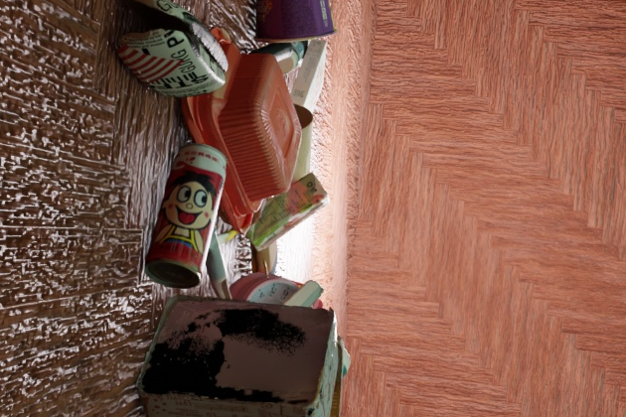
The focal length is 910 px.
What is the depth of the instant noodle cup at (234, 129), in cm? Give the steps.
Edges: (212, 27), (278, 194)
Physical span ≈ 19.1 cm
Span in the image = sqrt((278 - 212)^2 + (194 - 27)^2) = 180 px
Distance = focal length * physical span / span in the image = 910 * 19.1 / 180 = 96.6 cm
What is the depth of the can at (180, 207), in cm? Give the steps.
Edges: (205, 144), (167, 286)
Physical span ≈ 13.9 cm
Span in the image = sqrt((205 - 167)^2 + (286 - 144)^2) = 147 px
Distance = focal length * physical span / span in the image = 910 * 13.9 / 147 = 86.0 cm
